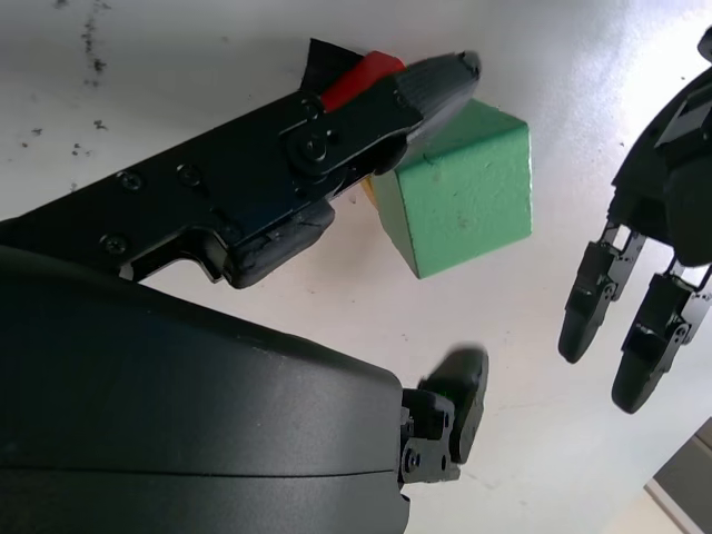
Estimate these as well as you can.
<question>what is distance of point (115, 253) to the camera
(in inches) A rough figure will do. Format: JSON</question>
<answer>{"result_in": 3}</answer>
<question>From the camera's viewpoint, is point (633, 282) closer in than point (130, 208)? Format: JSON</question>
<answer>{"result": false}</answer>
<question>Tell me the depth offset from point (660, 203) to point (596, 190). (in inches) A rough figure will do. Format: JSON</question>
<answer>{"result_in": 4}</answer>
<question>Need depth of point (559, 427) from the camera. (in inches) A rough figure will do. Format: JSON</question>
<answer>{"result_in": 21}</answer>
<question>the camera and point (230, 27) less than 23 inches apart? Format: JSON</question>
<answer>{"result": true}</answer>
